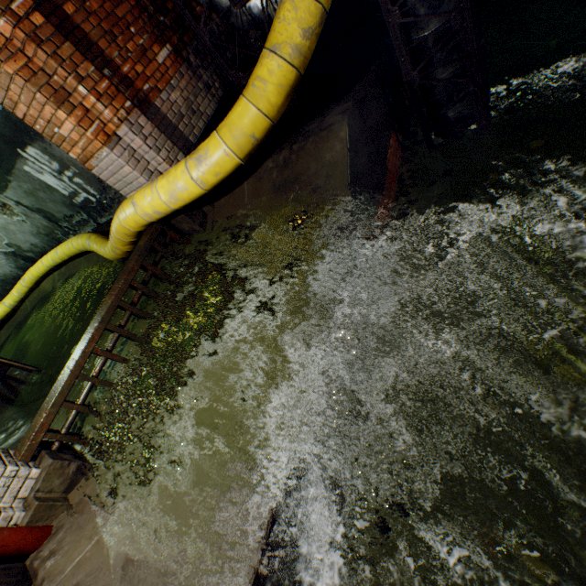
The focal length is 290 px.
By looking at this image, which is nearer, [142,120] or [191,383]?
[191,383]

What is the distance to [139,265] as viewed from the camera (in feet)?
12.3

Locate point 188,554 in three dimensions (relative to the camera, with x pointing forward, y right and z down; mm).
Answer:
(1858, -665, 1658)

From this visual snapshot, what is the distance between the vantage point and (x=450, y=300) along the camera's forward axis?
6.00 meters

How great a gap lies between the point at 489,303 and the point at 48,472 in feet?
23.7

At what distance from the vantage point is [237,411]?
2.67 m

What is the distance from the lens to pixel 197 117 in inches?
169

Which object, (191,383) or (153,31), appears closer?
(191,383)

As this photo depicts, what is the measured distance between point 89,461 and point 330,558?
2517 millimetres

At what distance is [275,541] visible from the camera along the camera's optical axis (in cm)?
172

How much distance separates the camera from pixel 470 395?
5.27m

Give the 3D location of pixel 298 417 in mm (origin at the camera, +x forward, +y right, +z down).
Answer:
(2434, 49, 1030)

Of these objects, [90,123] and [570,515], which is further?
[570,515]

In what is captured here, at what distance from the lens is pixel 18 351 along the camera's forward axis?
8.30 meters

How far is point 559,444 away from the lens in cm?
464

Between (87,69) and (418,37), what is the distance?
11.8 feet

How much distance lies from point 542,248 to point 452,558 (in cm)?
597

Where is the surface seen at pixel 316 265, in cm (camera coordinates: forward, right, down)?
(293, 23, -28)

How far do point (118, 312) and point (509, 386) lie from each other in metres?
7.07

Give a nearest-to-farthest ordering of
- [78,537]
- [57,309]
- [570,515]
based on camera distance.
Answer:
[78,537] < [570,515] < [57,309]

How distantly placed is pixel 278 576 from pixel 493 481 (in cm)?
459

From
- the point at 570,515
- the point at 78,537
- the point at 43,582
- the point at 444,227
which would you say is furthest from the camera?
the point at 444,227

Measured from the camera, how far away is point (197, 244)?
4262 mm
